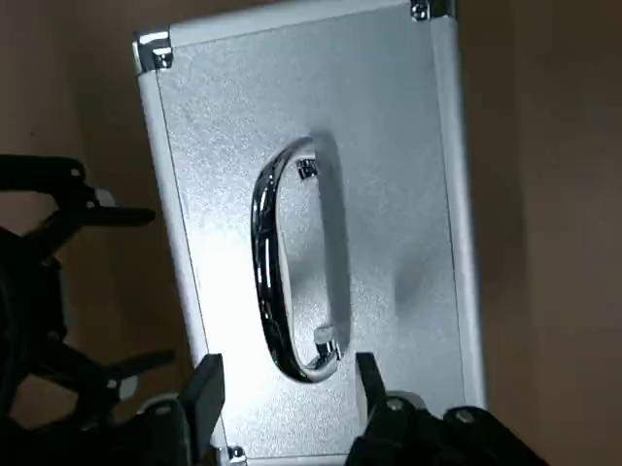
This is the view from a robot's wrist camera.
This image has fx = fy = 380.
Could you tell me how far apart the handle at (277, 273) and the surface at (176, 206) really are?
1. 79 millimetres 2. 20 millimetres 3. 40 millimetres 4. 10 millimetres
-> 1
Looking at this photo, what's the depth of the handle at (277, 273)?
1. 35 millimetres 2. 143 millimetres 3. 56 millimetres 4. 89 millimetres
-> 2
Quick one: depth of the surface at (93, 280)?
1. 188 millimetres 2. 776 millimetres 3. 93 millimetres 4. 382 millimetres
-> 4
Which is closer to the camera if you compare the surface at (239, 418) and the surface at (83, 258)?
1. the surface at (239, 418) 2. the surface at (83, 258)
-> 1
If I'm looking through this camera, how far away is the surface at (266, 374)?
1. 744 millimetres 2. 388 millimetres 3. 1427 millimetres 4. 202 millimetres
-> 4
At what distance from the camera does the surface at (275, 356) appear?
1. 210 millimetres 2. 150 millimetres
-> 2
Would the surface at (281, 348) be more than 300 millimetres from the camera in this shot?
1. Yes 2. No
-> 2
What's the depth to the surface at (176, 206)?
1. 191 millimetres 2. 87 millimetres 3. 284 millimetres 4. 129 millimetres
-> 1
